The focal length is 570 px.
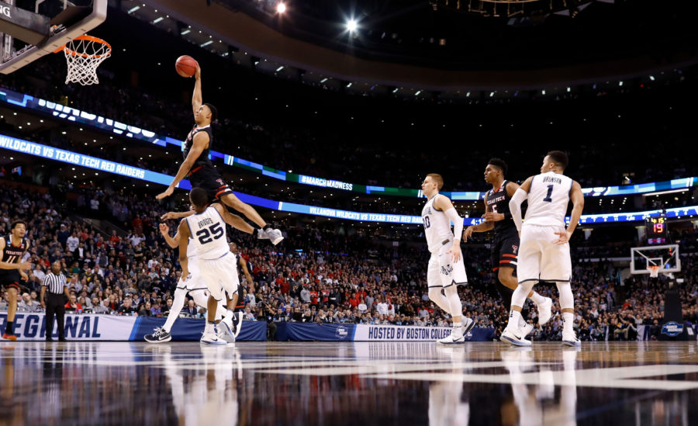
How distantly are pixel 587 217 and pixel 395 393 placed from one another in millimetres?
41360

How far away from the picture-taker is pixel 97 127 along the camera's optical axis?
25.8 metres

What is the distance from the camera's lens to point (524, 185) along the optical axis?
6.11 metres

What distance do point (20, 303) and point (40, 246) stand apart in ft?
13.4

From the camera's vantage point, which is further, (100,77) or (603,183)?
(603,183)

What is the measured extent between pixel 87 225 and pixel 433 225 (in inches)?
733

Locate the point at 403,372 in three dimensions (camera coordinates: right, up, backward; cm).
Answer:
(22, -64, -229)

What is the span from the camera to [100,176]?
29.0 m

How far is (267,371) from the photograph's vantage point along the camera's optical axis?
2.36m

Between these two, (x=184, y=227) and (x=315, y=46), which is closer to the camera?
(x=184, y=227)

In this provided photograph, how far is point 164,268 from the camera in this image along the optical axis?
1798 cm

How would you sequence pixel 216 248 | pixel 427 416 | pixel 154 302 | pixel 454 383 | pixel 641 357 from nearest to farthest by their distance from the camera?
1. pixel 427 416
2. pixel 454 383
3. pixel 641 357
4. pixel 216 248
5. pixel 154 302

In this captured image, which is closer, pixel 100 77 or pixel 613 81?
pixel 100 77

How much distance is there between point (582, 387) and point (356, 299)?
2171 centimetres

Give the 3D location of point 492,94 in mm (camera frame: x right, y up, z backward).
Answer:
(10065, 8301, -39969)

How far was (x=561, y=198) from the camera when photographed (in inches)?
232

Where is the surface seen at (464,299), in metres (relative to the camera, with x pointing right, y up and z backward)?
(6.01, -4.50, -29.59)

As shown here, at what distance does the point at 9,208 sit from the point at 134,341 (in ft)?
27.6

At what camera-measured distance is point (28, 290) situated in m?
13.7

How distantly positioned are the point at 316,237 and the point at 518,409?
33.3 meters

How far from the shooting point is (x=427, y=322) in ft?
75.2

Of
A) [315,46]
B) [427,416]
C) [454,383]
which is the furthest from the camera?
[315,46]

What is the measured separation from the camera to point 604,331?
23.2 m
